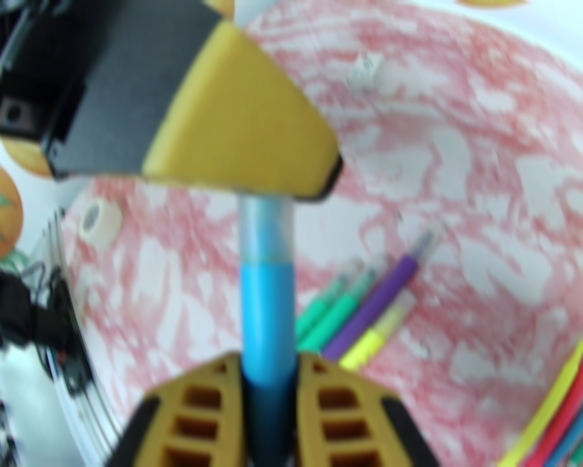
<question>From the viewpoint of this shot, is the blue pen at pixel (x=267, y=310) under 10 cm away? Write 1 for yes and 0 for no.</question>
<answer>1</answer>
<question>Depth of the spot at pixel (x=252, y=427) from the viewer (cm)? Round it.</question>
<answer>7 cm</answer>
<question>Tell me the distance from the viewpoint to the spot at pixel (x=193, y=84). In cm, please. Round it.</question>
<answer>5 cm</answer>
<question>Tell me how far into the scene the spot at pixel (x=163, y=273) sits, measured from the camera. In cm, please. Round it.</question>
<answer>31 cm</answer>
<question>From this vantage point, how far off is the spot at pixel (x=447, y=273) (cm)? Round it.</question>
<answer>19 cm</answer>
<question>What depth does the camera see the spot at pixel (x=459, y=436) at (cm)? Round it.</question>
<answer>13 cm</answer>
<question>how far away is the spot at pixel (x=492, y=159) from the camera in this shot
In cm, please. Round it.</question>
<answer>21 cm</answer>
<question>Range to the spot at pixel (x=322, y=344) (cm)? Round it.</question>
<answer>20 cm</answer>
